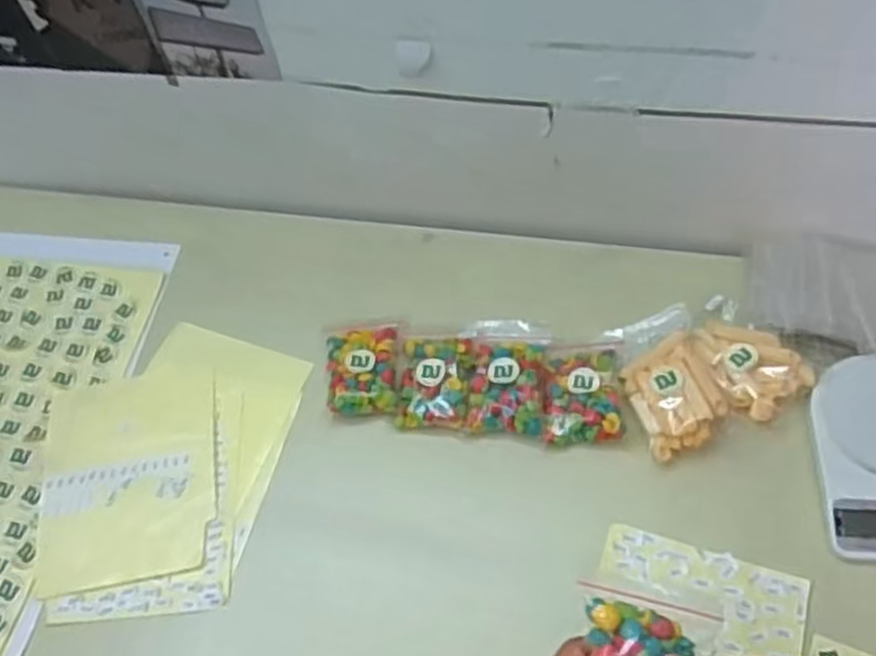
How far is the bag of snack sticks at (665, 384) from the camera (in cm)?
72.5
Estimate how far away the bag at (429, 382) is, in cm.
75.8
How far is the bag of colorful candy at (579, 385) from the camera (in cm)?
74.0
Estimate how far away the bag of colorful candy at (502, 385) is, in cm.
75.3
